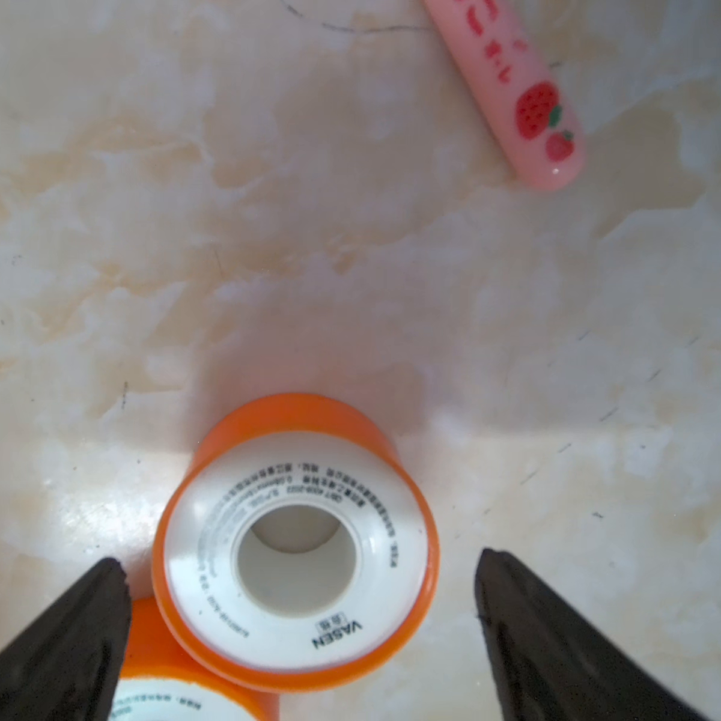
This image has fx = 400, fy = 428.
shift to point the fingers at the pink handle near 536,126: Right by 5.3 centimeters, up by 8.9 centimeters.
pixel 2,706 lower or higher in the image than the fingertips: Lower.
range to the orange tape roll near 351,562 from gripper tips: 1.7 centimeters.
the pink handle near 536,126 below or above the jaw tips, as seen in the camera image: Above.
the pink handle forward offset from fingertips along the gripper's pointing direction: 4.4 centimeters.
